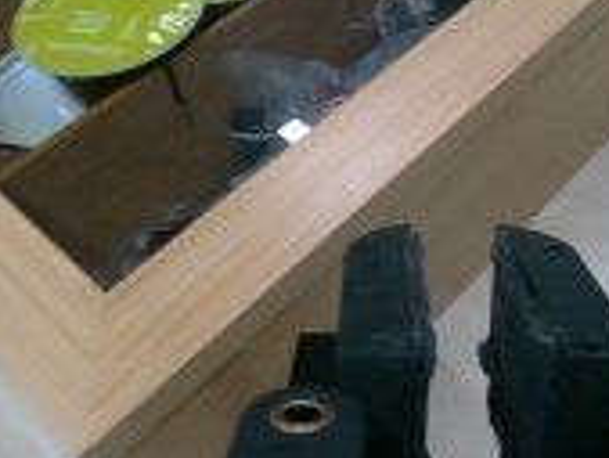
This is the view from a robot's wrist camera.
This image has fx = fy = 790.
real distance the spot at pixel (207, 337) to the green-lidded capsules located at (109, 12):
11.0 cm.
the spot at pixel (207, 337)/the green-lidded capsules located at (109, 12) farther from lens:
The green-lidded capsules located at (109, 12).
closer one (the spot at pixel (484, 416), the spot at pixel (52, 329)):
The spot at pixel (52, 329).
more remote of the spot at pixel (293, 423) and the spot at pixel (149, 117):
The spot at pixel (149, 117).
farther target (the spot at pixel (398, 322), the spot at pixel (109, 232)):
The spot at pixel (109, 232).
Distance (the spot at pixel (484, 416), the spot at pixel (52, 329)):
12.7 cm.
